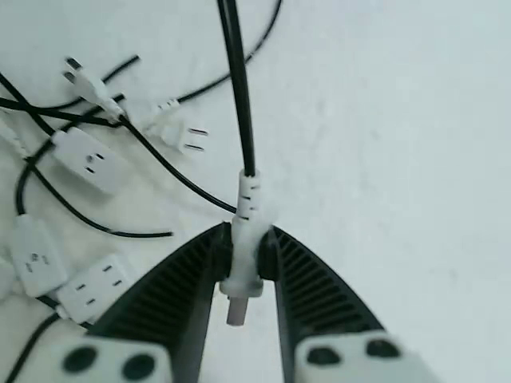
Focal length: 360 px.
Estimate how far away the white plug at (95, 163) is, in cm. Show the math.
True span ≈ 6.1 cm
Opposite edges: (54, 135), (124, 183)
Span in the image = √((124 - 54)² + (183 - 135)²) = 85 px
Depth = focal length · true span / span in the image = 360 · 6.1 / 85 = 25.8 cm
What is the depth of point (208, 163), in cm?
27.4
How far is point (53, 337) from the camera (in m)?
0.258
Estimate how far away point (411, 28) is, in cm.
29.2
